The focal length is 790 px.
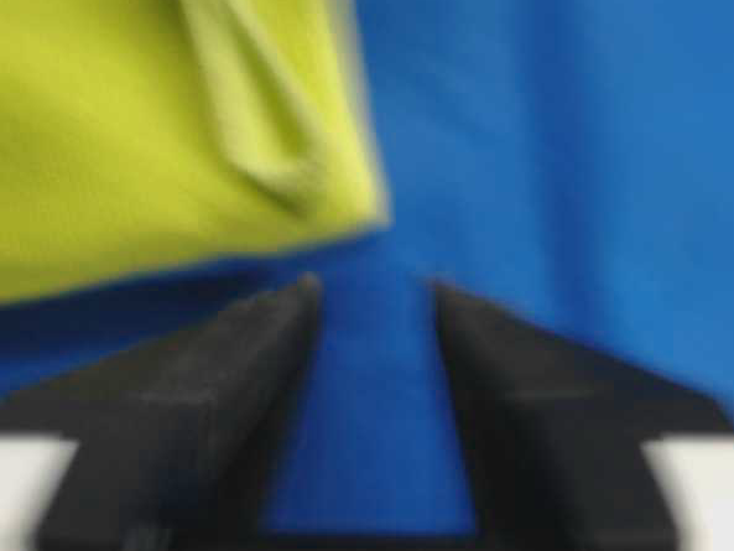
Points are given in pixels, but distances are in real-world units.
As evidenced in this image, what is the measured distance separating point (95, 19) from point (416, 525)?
0.111 m

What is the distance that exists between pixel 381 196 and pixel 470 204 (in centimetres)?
1.8

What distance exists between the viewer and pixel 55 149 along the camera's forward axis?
0.440 ft

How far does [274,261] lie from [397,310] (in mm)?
27

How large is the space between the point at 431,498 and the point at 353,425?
20 millimetres

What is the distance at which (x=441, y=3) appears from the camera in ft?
0.545

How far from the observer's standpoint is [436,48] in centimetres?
16.4

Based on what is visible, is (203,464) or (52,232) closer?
(203,464)

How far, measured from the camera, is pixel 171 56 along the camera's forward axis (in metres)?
0.141

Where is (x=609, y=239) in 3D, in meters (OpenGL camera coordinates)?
(0.048, 0.007, -0.157)

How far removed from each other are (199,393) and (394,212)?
0.258ft

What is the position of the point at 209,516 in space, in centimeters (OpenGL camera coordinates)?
(-1.8, -2.8, -9.1)

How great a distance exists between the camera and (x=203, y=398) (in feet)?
0.292

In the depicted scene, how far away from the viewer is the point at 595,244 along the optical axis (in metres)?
0.157

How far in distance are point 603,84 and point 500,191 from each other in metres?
0.031

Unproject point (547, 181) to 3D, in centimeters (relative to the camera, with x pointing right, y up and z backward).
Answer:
(3.6, 1.9, -15.8)

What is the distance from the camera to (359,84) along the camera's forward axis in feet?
0.538

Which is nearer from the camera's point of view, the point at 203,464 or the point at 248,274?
the point at 203,464

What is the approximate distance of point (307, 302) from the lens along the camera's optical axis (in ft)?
0.455

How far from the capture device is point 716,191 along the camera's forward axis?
15.6cm
